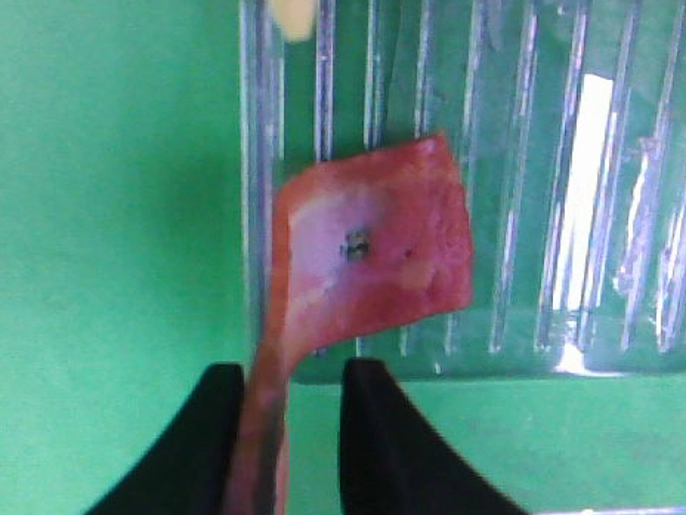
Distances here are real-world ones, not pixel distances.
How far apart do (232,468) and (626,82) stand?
0.123m

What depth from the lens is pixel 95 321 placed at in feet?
0.556

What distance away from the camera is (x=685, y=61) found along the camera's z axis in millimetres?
166

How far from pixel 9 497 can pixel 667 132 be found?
0.594ft

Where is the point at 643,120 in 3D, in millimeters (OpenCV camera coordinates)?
(68, -31, 170)

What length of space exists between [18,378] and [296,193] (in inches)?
3.18

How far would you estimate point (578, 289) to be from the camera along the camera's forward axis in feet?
0.601

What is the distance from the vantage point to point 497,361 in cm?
18.8

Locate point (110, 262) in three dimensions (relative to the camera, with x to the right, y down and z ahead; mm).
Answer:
(-54, 1, 165)

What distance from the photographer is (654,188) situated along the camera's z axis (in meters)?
0.176

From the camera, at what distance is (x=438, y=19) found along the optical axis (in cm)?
15.5

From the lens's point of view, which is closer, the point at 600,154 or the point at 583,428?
the point at 600,154

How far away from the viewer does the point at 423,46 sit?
0.515ft

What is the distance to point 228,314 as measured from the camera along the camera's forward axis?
17.4 cm

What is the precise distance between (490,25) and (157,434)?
4.39 inches

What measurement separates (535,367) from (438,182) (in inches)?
2.30

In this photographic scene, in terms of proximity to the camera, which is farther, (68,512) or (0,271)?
(68,512)

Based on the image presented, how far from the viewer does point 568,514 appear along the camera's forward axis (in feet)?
0.684

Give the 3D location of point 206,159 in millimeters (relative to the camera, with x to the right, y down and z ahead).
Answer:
(-30, -22, 160)

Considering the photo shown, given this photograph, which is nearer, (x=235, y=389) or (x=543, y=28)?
(x=235, y=389)

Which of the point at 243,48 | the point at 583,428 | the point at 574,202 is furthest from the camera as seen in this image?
the point at 583,428

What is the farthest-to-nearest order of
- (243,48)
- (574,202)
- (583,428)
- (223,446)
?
1. (583,428)
2. (574,202)
3. (243,48)
4. (223,446)

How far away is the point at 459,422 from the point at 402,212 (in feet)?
0.204
